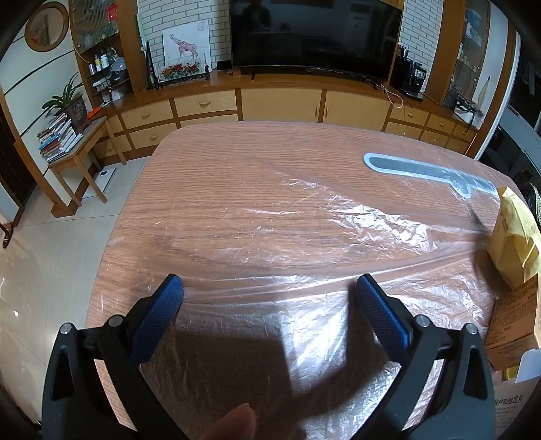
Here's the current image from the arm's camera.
Operator: Verify: the spot at 426,118 has smaller depth from the camera than the spot at 352,167.
[a] Yes
[b] No
Robot: b
Operator: Which has the lower depth value, the spot at 160,221 or the spot at 315,99?
[a] the spot at 160,221
[b] the spot at 315,99
Robot: a
Operator: Guess how far the spot at 351,103 is from the lens.
[a] 1.26m
[b] 2.36m
Robot: a
Operator: Is the spot at 263,322 more in the foreground than the spot at 203,75?
[a] No
[b] Yes
Robot: b
Operator: Say how far the spot at 203,75 is from the spot at 315,99.
[a] 1.27m
[b] 0.86m
Robot: b
Operator: Length of the straight line joining the spot at 263,322 and the spot at 351,103?
[a] 3.09m
[b] 1.60m
Robot: b
